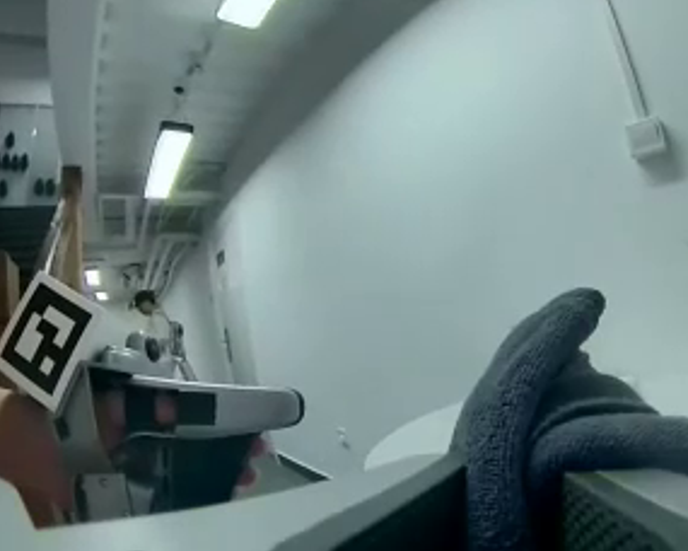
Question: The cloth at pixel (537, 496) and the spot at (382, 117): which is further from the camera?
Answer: the spot at (382, 117)

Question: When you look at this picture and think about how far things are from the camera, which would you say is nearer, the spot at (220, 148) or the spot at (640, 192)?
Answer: the spot at (640, 192)

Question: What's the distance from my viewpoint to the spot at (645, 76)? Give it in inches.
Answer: approx. 23.7 inches

